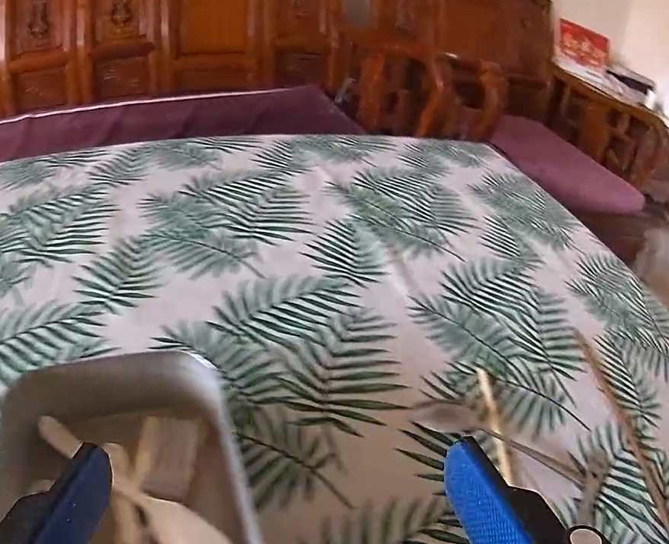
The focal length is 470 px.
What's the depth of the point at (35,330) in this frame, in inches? 11.8 in
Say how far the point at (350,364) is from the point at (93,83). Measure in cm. 109.1 cm
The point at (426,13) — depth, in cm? 125.4 cm
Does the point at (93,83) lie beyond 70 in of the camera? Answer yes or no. no
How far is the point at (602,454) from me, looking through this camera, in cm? 29.4 cm
